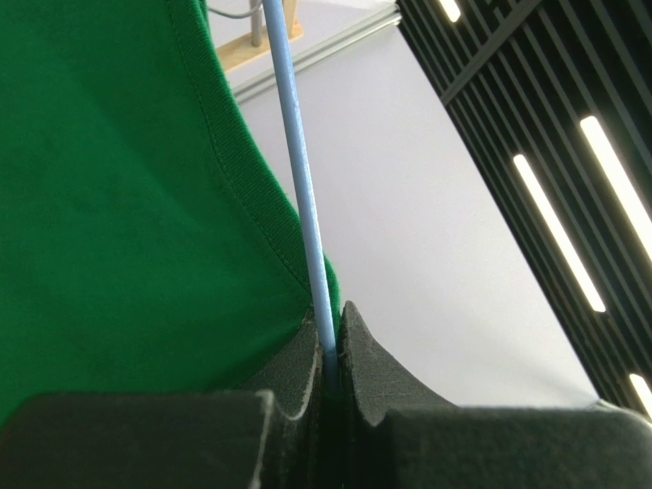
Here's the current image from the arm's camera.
Depth to point column 568, row 392, please. Round it.
=> approximately 103 cm
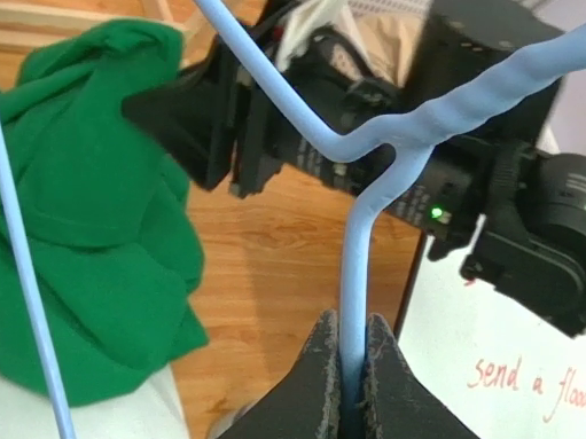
Depth to point column 303, row 54, please. Round it.
=> approximately 38 cm
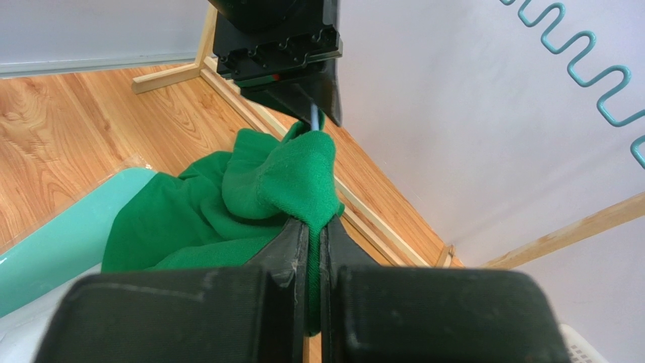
Depth to point column 260, row 125, please. Round it.
=> approximately 59 cm
